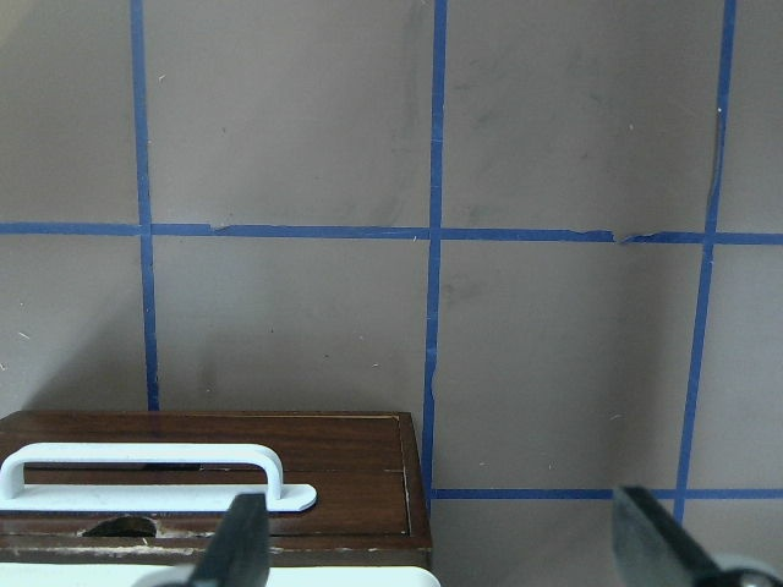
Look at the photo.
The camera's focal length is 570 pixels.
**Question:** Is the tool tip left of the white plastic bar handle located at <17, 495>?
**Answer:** no

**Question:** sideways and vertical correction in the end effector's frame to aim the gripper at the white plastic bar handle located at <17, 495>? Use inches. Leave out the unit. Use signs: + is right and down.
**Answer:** (-9.6, 3.3)

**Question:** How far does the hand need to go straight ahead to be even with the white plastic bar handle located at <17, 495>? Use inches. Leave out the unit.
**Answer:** 6.8

